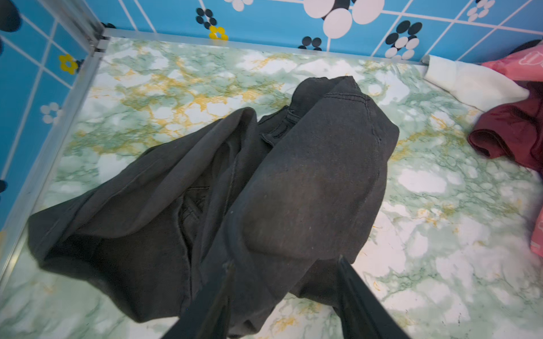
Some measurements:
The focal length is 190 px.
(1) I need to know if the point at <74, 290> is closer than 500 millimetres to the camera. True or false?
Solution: true
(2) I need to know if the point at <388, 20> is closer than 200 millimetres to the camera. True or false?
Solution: false
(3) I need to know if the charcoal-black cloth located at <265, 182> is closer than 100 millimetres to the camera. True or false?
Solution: false
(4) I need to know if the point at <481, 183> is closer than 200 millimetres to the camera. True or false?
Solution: false
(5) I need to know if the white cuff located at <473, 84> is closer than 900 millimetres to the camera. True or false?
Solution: true
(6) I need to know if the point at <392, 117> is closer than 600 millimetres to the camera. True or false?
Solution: true
